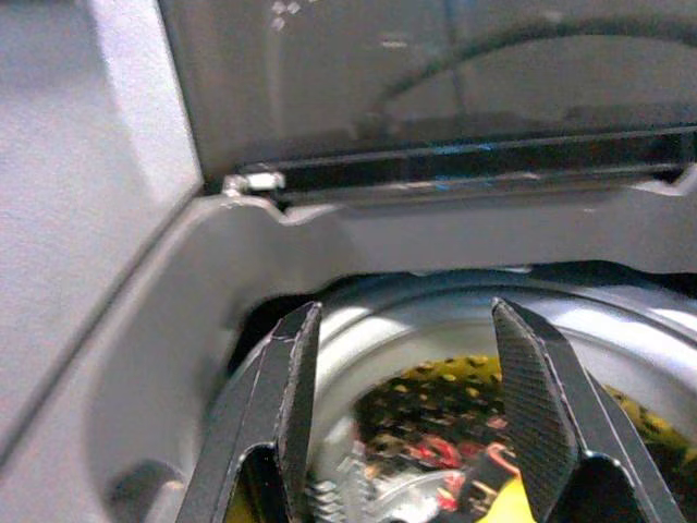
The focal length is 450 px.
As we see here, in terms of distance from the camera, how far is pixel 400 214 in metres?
0.347

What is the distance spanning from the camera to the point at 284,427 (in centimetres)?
7.1

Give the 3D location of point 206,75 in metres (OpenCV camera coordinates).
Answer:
(-0.104, -0.134, 0.322)

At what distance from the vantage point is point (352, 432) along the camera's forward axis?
499 millimetres

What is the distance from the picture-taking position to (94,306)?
23.5 centimetres

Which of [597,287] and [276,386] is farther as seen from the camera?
[597,287]

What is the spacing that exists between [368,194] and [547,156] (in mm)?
135

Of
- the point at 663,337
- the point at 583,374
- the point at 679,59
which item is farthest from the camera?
the point at 663,337

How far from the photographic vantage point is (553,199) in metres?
0.331

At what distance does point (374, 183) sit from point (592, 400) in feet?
0.949

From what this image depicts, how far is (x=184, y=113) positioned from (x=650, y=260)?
377 mm

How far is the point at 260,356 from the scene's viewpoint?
85 millimetres

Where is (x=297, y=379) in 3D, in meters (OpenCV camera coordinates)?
(-0.009, 0.022, 0.080)

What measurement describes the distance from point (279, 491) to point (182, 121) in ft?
1.054

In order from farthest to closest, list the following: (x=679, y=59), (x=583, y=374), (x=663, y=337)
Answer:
(x=663, y=337) > (x=679, y=59) > (x=583, y=374)

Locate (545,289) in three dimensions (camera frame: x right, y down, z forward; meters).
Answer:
(0.189, 0.028, 0.428)

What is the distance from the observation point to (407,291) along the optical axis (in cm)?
44.1

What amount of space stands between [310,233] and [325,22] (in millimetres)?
150

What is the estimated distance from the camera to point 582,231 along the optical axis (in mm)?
343

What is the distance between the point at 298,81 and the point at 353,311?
213mm

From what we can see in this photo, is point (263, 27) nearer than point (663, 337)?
Yes

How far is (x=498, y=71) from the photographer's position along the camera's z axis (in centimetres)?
31.8

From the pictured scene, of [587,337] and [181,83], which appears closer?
[181,83]
